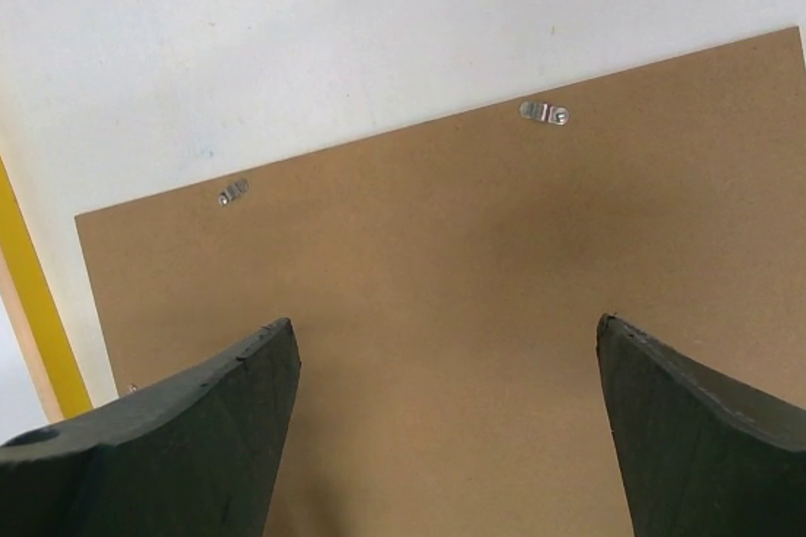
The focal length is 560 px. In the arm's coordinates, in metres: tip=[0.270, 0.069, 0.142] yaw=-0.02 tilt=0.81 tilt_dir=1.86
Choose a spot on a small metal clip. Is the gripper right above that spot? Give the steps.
Small metal clip: at (541, 111)
Spot straight below the gripper: (516, 267)
Offset right in the picture: about 0.012 m
Offset up in the picture: about 0.072 m
Picture right, in the arm's axes = (cos(yaw), sin(yaw)) = (cos(-0.02), sin(-0.02)) = (1.000, -0.020)
Picture up, in the arm's axes = (-sin(yaw), cos(yaw)) = (0.020, 1.000)
Move = offset right * picture right + offset up * picture up = 0.012 * (1.000, -0.020) + 0.072 * (0.020, 1.000) = (0.013, 0.072) m
New position = tip + move = (0.270, 0.069) + (0.013, 0.072) = (0.283, 0.141) m
Length of the move = sqrt(0.013^2 + 0.072^2) = 0.073 m
Lined up (within 0.02 m)? 0.073 >= 0.02, so no
